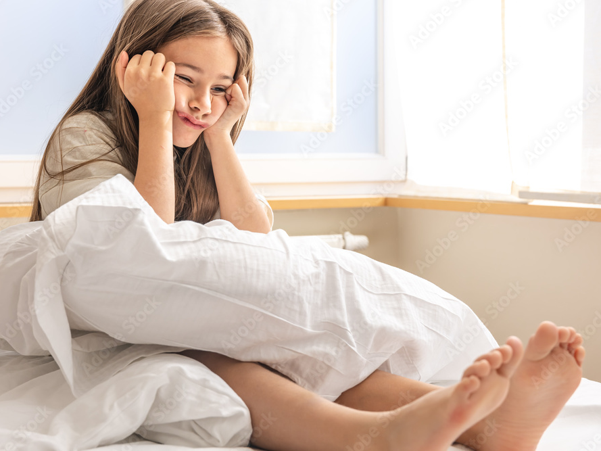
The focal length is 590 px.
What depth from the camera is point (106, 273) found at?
646 mm

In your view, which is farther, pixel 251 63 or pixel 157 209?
pixel 251 63

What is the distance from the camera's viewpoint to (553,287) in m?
1.44

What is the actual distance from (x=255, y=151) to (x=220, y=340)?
4.22 feet

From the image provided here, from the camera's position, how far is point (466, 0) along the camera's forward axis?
1660mm

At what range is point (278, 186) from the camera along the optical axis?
192 cm

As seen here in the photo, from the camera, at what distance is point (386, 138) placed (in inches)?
81.2

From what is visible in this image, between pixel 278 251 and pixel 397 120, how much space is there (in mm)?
1488

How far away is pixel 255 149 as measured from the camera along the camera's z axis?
1915 millimetres

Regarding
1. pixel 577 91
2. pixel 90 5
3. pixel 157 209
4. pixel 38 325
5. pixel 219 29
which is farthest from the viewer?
pixel 90 5

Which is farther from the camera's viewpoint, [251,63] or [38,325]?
[251,63]

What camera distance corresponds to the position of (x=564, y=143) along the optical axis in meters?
1.36

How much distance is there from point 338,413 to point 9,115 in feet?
4.61

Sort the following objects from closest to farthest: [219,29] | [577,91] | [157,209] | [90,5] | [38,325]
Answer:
[38,325]
[157,209]
[219,29]
[577,91]
[90,5]

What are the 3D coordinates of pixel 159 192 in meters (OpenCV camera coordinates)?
(-0.22, -0.05, 0.93)

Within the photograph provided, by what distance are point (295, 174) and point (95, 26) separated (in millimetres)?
747

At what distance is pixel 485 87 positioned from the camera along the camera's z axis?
63.4 inches

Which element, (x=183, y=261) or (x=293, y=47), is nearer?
(x=183, y=261)

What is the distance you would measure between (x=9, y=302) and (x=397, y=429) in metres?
0.49

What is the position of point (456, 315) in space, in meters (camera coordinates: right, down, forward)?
(0.21, 0.12, 0.80)

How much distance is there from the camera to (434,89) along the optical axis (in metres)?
1.80

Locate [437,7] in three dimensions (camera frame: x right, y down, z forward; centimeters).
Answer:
(41, -65, 175)

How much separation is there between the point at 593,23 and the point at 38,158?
4.69ft
